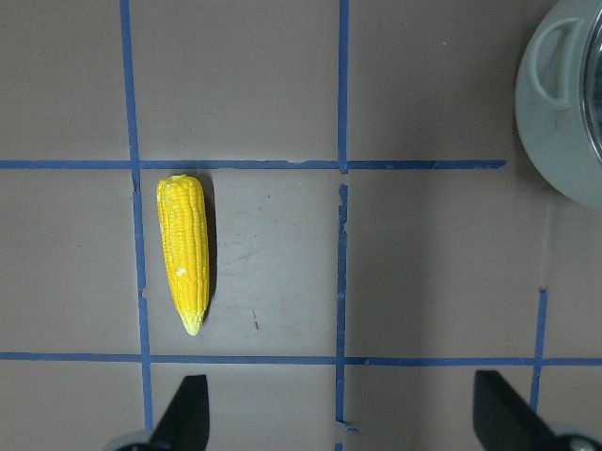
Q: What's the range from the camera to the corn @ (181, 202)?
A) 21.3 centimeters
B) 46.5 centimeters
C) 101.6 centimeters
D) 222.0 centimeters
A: B
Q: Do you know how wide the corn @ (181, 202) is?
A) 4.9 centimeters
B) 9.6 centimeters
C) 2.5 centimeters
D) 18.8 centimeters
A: A
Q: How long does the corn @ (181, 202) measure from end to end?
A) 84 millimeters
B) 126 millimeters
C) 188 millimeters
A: C
